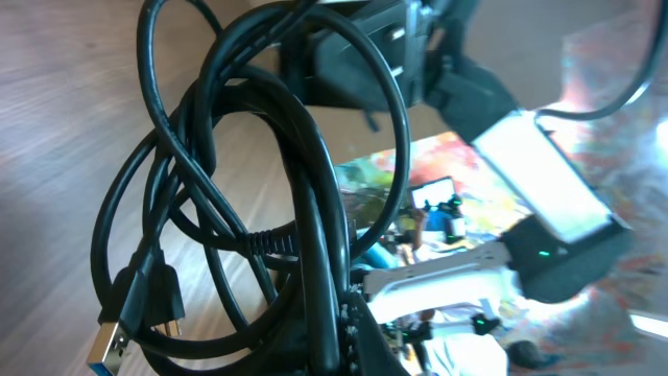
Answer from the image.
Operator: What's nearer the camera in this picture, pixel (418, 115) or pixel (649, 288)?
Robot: pixel (418, 115)
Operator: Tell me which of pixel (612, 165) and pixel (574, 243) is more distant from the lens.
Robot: pixel (612, 165)
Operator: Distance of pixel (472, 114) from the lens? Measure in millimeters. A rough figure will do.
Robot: 302
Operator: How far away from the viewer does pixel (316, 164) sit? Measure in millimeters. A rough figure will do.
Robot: 99
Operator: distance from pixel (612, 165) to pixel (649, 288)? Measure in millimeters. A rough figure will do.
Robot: 1045
